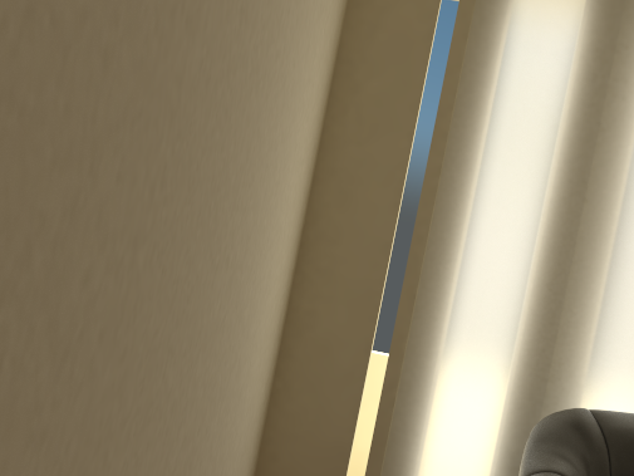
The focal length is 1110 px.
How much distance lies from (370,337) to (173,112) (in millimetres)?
2577

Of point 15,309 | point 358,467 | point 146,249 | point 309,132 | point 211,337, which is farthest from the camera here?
point 358,467

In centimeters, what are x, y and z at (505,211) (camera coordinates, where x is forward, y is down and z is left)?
(423, -10, -71)

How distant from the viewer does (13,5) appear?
109 centimetres

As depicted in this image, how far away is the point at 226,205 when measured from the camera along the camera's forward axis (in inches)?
98.7

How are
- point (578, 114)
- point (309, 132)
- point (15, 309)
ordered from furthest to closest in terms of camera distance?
point (578, 114), point (309, 132), point (15, 309)

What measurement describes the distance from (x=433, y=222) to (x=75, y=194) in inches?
116

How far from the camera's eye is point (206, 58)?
1999 mm

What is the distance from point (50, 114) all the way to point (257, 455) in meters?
3.21

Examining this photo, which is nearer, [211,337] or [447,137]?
[211,337]

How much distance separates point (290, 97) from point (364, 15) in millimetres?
1196

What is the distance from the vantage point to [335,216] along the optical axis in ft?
14.1

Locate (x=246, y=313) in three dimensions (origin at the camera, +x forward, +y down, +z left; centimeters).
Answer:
(319, 22, 20)

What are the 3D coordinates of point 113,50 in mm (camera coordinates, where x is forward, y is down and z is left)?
(1439, -242, 263)

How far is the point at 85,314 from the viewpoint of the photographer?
5.09ft

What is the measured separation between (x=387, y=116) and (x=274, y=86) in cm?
148

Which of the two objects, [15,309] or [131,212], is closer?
[15,309]

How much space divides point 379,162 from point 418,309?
1.92ft

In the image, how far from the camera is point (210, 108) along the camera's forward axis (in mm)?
2119

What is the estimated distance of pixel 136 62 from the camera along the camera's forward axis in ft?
5.10

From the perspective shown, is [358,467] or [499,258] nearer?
[499,258]

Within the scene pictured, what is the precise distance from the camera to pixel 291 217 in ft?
12.6

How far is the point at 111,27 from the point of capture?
4.62 ft
